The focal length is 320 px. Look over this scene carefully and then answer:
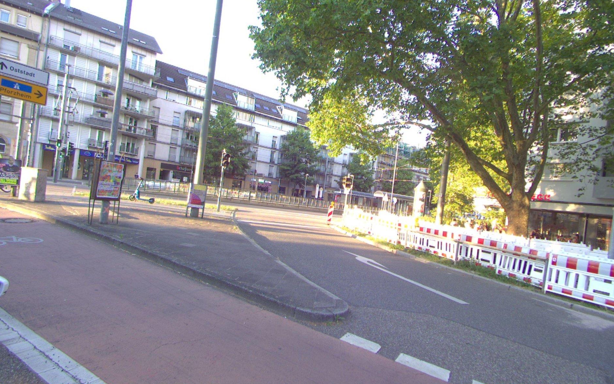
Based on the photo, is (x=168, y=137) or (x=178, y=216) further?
(x=168, y=137)

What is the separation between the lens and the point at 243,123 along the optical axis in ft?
193

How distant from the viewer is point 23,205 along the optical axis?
929cm

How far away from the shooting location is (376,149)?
939 inches

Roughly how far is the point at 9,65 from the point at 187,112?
142 ft

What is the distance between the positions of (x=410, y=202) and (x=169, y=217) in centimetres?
4111

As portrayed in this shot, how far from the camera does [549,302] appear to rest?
283 inches

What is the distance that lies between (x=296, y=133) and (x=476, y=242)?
53.2 metres

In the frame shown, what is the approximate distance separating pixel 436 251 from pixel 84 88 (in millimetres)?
47728

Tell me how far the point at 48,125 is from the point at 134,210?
39.2m

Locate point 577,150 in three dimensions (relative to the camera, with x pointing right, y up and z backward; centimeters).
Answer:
(1963, 289, -2320)

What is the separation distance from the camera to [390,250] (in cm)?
1237

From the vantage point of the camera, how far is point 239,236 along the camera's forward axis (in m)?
9.57

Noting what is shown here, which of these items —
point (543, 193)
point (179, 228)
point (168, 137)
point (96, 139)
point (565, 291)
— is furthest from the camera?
point (168, 137)

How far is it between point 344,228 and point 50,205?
13.5 meters

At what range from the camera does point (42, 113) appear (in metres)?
39.7

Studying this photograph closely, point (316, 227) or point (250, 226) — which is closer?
point (250, 226)

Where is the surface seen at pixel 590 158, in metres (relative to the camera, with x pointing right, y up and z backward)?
(20.03, 2.26, -22.59)

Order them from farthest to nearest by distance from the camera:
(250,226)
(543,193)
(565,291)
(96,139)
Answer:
(96,139), (543,193), (250,226), (565,291)

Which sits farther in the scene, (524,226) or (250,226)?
(524,226)

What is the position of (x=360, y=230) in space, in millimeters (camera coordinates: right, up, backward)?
(2806, -1939, -16875)

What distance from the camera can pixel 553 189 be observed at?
79.3 ft

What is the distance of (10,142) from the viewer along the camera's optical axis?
37941mm
